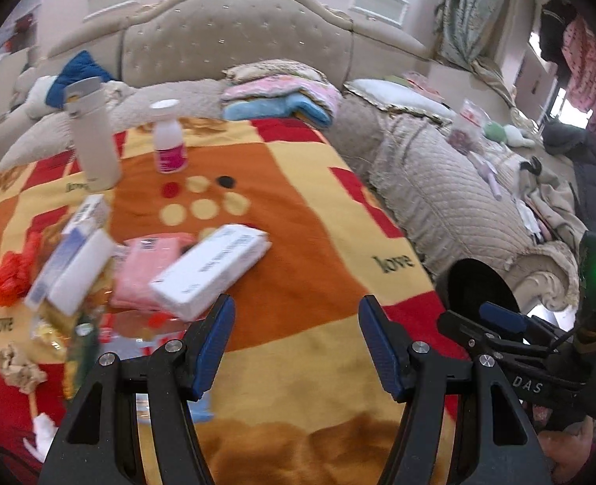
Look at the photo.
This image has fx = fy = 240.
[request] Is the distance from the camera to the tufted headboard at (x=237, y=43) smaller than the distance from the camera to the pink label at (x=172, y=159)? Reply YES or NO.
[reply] NO
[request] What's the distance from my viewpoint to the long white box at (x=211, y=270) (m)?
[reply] 0.19 m
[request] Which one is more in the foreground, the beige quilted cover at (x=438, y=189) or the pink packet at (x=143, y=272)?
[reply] the pink packet
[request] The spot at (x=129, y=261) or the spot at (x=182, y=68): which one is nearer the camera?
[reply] the spot at (x=129, y=261)
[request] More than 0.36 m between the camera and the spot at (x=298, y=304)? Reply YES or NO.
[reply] NO
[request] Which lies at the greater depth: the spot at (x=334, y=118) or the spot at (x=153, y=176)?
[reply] the spot at (x=334, y=118)
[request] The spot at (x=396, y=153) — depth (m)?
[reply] 1.03 m
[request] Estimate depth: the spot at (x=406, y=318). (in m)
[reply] 0.22 m
